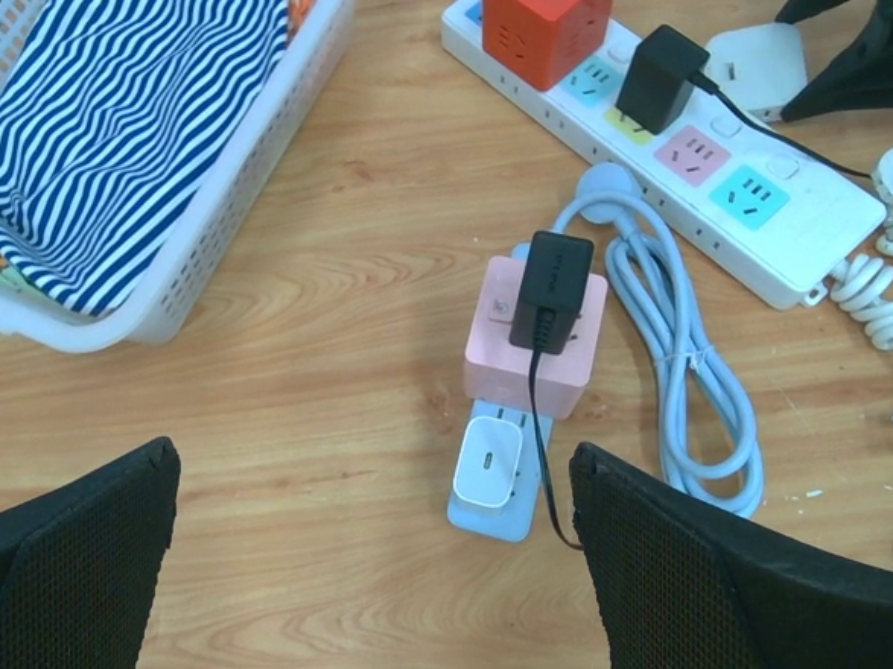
Input: To tap the black rectangular plug adapter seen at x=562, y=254 on the edge farthest from the gripper, which edge should the gripper aim for, left or right as seen by the camera?
Output: right
Input: If a left-to-right scan line sweeps across the photo, does it pass the gripper after or before the orange cube seen at x=543, y=34?
Output: before
Input: Camera's-eye view: which sideways move, right or left, would risk hitting the orange cube seen at x=543, y=34?
Output: right
Input: If grasping right here misses the pink cube socket, was the gripper too far to the right or left in the camera view?
Output: left
